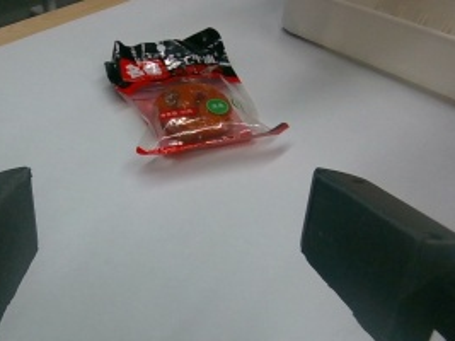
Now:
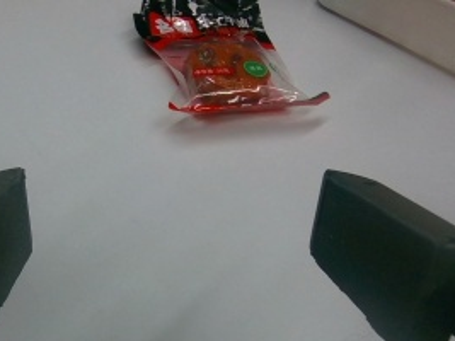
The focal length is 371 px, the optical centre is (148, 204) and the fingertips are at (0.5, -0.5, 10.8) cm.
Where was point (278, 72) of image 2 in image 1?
[241, 106]
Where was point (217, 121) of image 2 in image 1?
[185, 158]
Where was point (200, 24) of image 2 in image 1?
[168, 65]
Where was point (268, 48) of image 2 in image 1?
[233, 82]
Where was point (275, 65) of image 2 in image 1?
[237, 100]
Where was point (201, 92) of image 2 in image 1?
[167, 134]
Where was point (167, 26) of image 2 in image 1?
[138, 70]
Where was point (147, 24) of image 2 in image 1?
[118, 71]
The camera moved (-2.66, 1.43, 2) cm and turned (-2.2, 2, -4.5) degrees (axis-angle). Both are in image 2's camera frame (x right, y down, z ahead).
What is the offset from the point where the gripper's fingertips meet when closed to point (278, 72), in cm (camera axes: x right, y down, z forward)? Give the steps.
In image 1: (241, 106)
Lens distortion: small
With the camera's turn undone = (241, 106) rotated by (2.2, -2, 4.5) degrees = (236, 99)
Disparity in x = 236 - 278 = -42 px
Pixels from centre = 236 - 148 = 88 px
Depth = (focal length * move right - pixels from centre * move ahead) / disparity = (371 * (-2.66) - 88 * 2) / (-42) = (-986.86 - 176) / (-42) = -1162.86 / (-42) = 27.7 cm
Right of the camera: about 9.8 cm
Down from the camera: about -9.9 cm
From the fingertips = (right, down, depth) - fingertips = (9.8, -9.9, 27.7) - (0.5, -0.5, 10.8) = (9.3, -9.4, 16.9) cm
Is that point where the fingertips would close? no
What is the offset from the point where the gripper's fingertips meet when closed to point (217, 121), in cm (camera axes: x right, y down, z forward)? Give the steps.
In image 1: (185, 158)
Lens distortion: small
With the camera's turn undone = (185, 158) rotated by (2.2, -2, 4.5) degrees = (176, 146)
Disparity in x = 176 - 217 = -41 px
Pixels from centre = 176 - 148 = 28 px
Depth = (focal length * move right - pixels from centre * move ahead) / disparity = (371 * (-2.66) - 28 * 2) / (-41) = (-986.86 - 56) / (-41) = -1042.86 / (-41) = 25.4 cm
Right of the camera = (x - centre x) * depth / focal length = (217 - 148) * 25.4 / 371 = 4.7 cm
Down from the camera = (y - centre y) * depth / focal length = (121 - 204) * 25.4 / 371 = -5.7 cm
From the fingertips = (right, down, depth) - fingertips = (4.7, -5.7, 25.4) - (0.5, -0.5, 10.8) = (4.2, -5.2, 14.6) cm
Is that point where the fingertips would close? no
